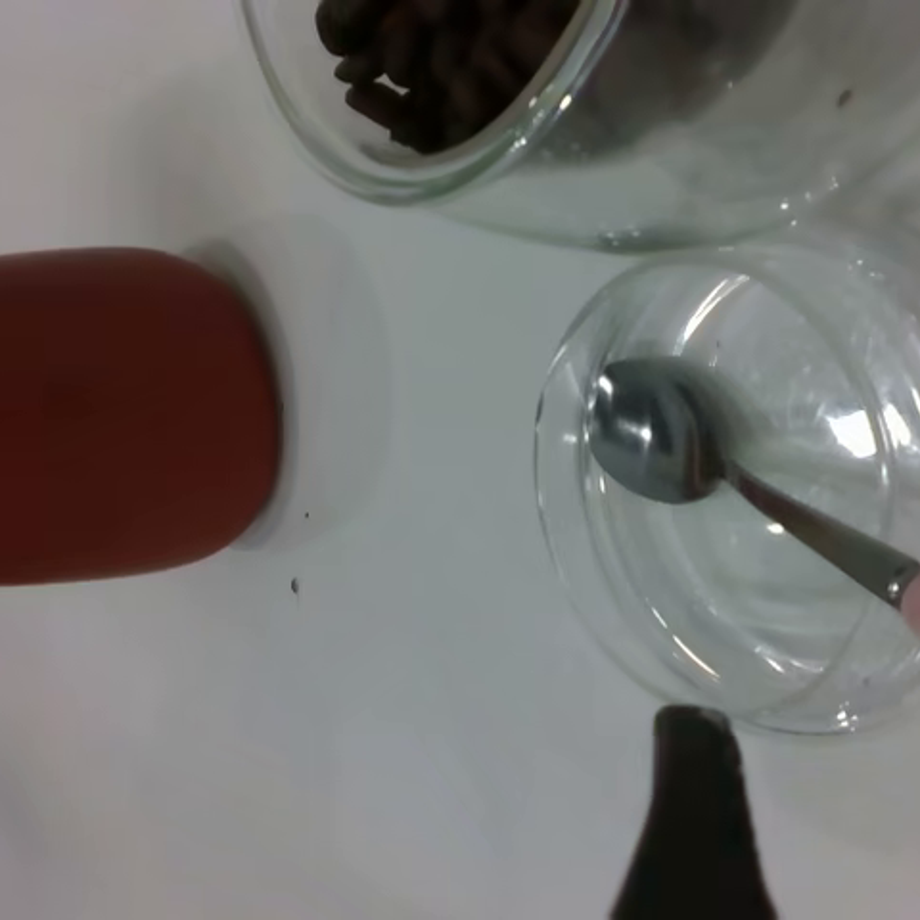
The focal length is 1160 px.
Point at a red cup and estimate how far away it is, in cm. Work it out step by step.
Position in the image: (102, 403)
Edges: (100, 250), (100, 577)
Span in pixels = 577 - 250 = 327 px
Actual span ≈ 8.9 cm
Distance from the camera = focal length * actual span / span in pixels = 1160 * 8.9 / 327 = 31.6 cm
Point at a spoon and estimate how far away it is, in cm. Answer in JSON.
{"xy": [660, 422], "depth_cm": 21.0}
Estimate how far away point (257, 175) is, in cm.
32.1
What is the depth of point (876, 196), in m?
0.182
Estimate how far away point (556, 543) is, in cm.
24.9
